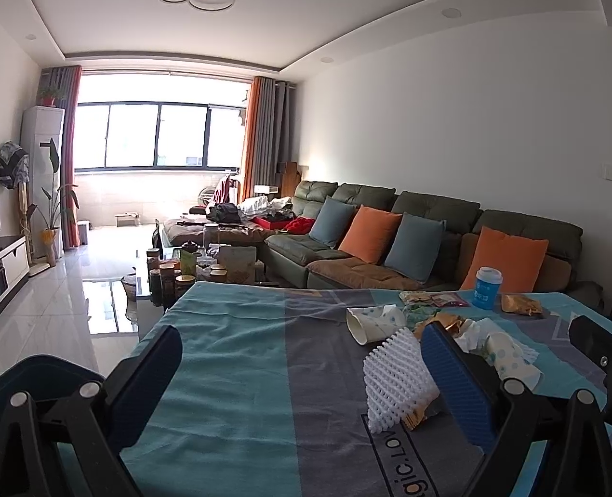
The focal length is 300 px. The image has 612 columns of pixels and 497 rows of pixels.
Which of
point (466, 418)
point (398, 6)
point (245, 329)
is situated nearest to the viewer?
point (466, 418)

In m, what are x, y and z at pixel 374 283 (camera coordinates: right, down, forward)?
(0.372, 0.191, 1.583)

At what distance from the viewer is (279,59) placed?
320.9cm

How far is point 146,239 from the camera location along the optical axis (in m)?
3.716

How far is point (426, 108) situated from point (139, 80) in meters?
3.916

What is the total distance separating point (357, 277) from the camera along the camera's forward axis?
1685 mm

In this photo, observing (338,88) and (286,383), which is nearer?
(286,383)

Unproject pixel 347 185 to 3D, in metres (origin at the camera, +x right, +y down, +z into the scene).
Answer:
(0.400, -0.613, 2.814)

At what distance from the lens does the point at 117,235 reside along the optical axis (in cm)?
382.3

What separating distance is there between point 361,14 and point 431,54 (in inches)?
27.89

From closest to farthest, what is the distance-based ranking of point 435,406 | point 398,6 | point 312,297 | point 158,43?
1. point 435,406
2. point 312,297
3. point 398,6
4. point 158,43

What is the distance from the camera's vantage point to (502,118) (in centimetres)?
155.0

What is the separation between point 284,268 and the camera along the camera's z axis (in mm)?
2333

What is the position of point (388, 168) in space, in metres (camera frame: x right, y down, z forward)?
(0.752, -0.720, 2.552)

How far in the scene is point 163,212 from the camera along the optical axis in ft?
15.406

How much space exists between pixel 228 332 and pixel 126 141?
16.986 feet

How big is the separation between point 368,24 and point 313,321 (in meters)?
2.693

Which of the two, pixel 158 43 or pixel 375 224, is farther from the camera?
pixel 158 43

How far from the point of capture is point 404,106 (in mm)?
2344

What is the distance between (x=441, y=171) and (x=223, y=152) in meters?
4.149

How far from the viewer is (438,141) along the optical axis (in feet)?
6.771

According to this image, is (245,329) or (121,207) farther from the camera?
(121,207)

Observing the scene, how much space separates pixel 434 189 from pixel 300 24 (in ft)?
6.515
